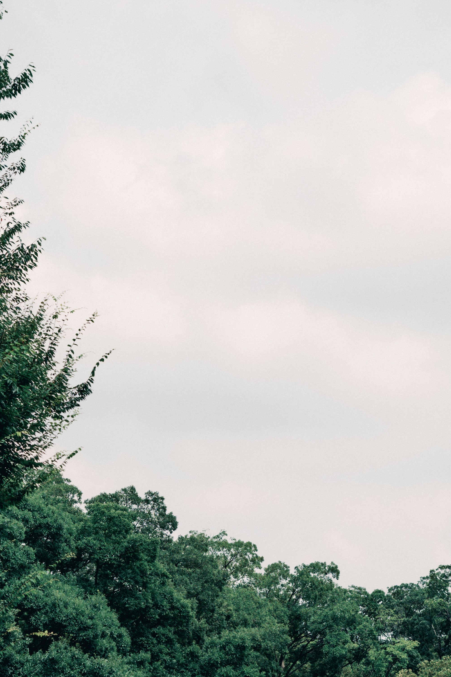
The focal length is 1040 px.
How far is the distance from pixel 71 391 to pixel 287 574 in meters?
41.2

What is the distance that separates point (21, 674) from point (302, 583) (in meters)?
26.7

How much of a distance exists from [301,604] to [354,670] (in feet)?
14.3

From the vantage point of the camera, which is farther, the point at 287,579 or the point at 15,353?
the point at 287,579

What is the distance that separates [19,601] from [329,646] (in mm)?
25137

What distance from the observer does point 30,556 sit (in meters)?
31.2

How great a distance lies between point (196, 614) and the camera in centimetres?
4279

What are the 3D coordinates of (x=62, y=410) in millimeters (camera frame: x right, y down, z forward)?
(-2101, 942, 13404)

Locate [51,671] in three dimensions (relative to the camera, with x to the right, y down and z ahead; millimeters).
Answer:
(-4900, 9363, 28503)

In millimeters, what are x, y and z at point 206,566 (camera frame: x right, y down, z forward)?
(-830, 9964, 44495)

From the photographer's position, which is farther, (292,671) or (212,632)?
(292,671)

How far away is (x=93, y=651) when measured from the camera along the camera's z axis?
3174 centimetres

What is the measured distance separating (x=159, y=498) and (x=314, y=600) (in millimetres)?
12809

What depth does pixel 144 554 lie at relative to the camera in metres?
36.1

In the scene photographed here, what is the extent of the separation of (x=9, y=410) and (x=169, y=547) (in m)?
34.0

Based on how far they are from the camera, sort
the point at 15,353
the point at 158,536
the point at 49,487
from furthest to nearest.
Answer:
the point at 158,536, the point at 49,487, the point at 15,353

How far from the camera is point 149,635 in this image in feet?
121

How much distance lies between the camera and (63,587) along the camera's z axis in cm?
3209

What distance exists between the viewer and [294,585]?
5292 centimetres

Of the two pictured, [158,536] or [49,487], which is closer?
[49,487]

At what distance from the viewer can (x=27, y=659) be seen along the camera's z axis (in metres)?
28.4

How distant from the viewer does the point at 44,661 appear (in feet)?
93.8

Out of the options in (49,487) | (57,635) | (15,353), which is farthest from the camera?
(49,487)
